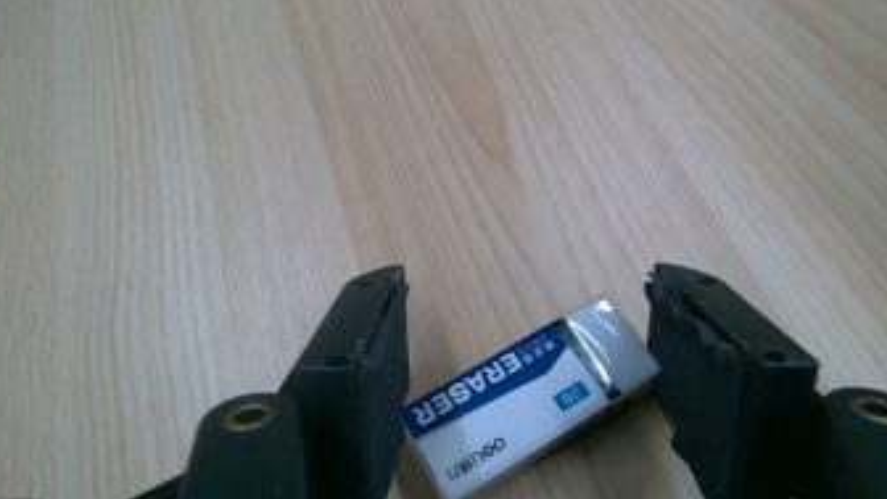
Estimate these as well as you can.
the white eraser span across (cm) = 1.8
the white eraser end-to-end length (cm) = 4.0
